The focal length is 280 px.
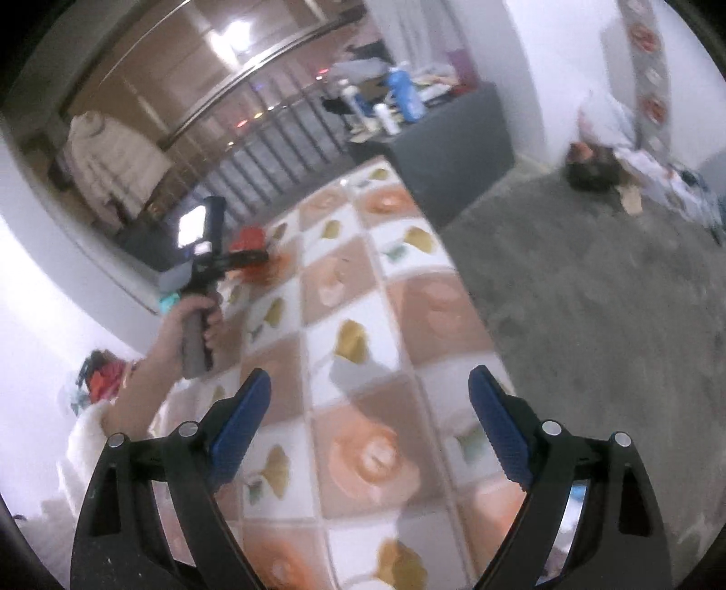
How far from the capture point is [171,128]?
1.529 m

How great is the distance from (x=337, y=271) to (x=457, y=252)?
67.2cm

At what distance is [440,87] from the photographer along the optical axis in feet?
2.500

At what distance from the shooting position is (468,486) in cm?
12.9

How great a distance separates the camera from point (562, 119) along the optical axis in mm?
737

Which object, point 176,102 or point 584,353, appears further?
point 176,102

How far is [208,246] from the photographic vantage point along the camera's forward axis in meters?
0.281

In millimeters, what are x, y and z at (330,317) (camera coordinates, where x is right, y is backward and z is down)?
(-41, -273, 18)

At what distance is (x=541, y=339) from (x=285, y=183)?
2186 millimetres

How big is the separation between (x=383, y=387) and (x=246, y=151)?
89.60 inches

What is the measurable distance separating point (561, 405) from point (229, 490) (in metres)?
0.623

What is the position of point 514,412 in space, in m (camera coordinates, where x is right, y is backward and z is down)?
(0.047, -0.079, 0.038)

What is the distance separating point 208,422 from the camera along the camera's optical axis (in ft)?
0.239

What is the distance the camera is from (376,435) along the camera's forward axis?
179 millimetres

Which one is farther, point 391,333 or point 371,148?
point 371,148

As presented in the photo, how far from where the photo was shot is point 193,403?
30.6 centimetres
